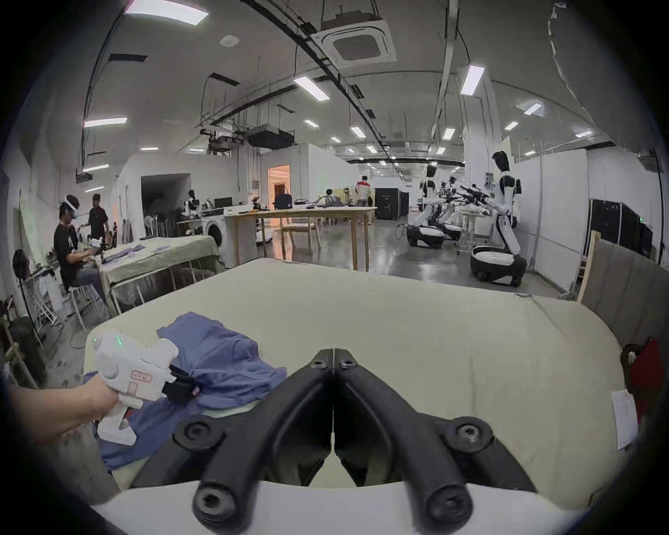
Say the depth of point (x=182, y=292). about 76.7 centimetres
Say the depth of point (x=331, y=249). about 350.6 centimetres
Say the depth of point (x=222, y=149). about 599.2 centimetres
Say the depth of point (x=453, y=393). about 29.5 centimetres
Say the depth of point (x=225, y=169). about 638.0 centimetres
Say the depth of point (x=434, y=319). about 55.7 centimetres
